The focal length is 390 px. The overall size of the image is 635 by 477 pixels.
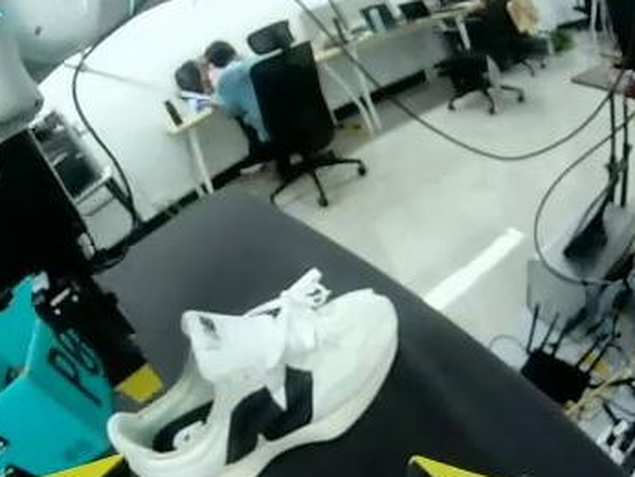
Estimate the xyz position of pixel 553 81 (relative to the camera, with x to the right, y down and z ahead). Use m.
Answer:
(2.277, -1.616, 3.028)

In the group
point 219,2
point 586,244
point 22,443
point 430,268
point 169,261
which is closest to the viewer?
point 22,443

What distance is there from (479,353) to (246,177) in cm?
313.7

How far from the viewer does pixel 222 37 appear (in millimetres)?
2896

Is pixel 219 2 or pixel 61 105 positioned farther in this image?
pixel 219 2

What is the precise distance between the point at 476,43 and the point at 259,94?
2.367m

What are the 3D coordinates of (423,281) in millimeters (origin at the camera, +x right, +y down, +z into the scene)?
(439, 166, 1563)

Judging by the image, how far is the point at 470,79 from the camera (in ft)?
9.337

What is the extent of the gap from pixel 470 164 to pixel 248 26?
2135 mm

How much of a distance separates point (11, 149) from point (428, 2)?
14.445ft

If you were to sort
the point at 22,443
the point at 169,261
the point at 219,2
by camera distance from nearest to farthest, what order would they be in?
the point at 22,443
the point at 169,261
the point at 219,2

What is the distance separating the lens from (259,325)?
30.0 centimetres

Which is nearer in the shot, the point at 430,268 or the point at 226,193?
the point at 226,193

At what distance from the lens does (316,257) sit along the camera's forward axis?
0.562 meters

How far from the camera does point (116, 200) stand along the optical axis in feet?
9.527

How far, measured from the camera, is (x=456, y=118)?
2865 mm

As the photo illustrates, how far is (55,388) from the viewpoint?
1.139ft

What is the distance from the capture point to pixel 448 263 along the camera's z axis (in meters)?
1.593

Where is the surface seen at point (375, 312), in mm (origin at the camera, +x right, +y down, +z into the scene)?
(55, 69, 360)

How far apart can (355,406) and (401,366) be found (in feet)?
0.218

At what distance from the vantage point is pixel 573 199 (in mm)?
1653

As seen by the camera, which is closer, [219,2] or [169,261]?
[169,261]

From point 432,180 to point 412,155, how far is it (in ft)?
1.423
